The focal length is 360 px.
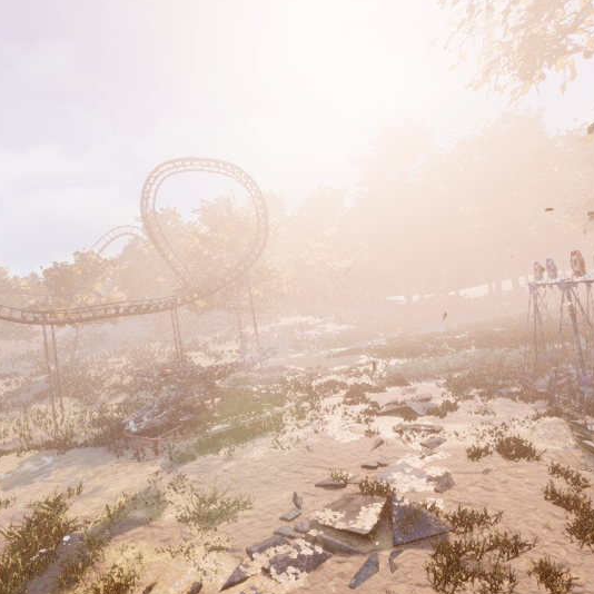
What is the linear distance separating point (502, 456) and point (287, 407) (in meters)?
11.4

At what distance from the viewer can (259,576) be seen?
9.16 meters

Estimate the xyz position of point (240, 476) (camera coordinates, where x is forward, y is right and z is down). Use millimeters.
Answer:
(14764, -2370, 7491)

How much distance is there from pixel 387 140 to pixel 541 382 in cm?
6685

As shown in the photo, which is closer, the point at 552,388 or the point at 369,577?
the point at 369,577

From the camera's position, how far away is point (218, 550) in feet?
33.2

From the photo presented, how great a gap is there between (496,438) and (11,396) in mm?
44799

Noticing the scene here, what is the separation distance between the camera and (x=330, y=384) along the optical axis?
28.7m

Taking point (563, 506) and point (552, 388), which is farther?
point (552, 388)

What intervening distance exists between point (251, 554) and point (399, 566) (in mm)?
3976

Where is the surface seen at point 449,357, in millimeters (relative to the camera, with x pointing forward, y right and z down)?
(30948, 12905, 5144)

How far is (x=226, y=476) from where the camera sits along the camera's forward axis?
583 inches

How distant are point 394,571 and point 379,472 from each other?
17.2 feet

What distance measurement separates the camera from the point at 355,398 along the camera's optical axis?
22.7 metres

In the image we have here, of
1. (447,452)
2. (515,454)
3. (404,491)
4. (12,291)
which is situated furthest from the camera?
(12,291)

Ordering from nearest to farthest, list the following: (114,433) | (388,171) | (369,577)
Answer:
1. (369,577)
2. (114,433)
3. (388,171)

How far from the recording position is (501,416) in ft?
59.8

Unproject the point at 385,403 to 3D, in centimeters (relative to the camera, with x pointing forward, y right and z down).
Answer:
(2322, 563, 682)

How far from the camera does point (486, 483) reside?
12263 millimetres

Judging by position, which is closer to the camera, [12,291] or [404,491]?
[404,491]

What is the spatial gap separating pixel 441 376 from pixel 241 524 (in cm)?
2058

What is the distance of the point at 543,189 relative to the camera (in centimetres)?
6464

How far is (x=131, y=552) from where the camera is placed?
10.5 meters
